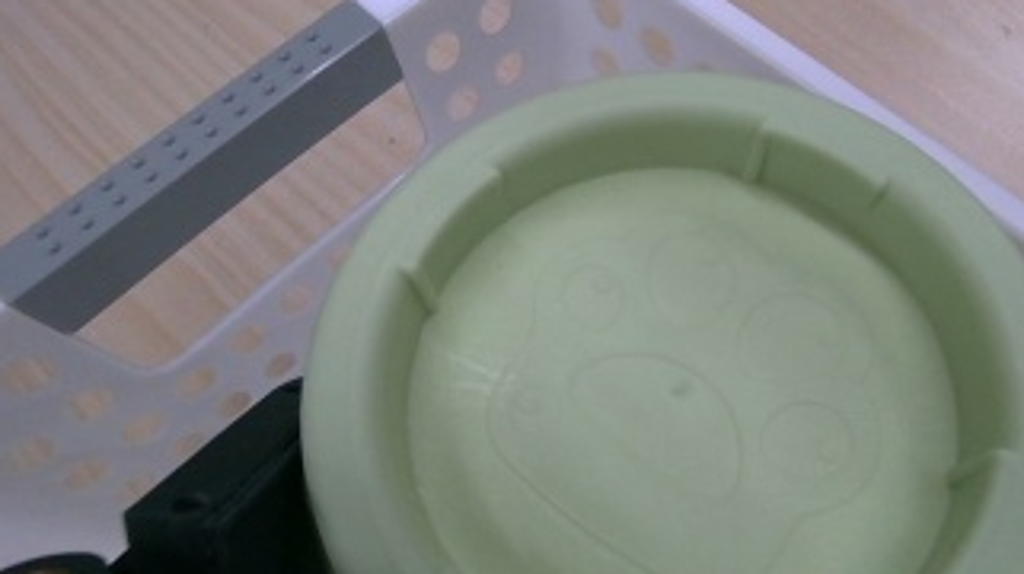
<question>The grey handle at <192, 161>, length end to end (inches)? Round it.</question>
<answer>3 inches</answer>
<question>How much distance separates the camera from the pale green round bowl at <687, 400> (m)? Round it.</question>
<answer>0.07 metres</answer>
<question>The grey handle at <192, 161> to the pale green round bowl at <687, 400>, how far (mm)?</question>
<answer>100 millimetres</answer>
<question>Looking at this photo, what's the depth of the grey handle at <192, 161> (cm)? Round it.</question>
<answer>12 centimetres</answer>
